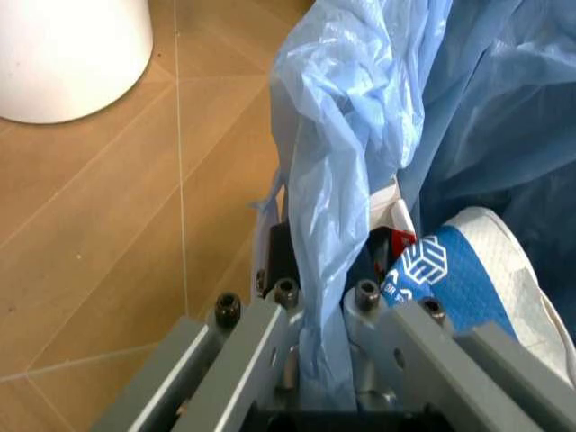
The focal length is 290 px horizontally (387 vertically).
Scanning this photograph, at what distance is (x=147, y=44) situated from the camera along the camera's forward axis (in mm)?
588

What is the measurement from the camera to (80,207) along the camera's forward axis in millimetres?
471

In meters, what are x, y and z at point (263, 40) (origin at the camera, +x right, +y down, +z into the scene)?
(-0.056, -0.318, 0.690)

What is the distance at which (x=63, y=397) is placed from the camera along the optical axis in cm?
37.3

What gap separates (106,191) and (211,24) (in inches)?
15.28

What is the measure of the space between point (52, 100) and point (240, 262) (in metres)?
0.379

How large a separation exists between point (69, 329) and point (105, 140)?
0.254 metres

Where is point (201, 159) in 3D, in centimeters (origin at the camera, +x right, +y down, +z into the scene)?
(-15.8, -8.2, 53.9)

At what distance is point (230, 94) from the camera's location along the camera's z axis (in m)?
0.610

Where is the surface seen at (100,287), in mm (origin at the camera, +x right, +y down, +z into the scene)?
(-277, 77, 430)

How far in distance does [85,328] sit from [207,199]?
8.92 inches

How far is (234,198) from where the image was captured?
0.520m

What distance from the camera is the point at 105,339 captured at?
1.331ft

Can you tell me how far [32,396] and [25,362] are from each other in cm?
3.7

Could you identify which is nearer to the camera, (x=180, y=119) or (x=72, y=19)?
(x=72, y=19)

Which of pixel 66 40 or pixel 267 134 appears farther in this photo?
pixel 267 134

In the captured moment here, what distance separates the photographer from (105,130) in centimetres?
53.2

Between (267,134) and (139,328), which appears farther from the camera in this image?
(267,134)

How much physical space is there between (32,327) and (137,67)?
1.240 feet

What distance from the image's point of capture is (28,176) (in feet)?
1.564

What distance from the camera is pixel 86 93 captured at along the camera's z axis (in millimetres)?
506
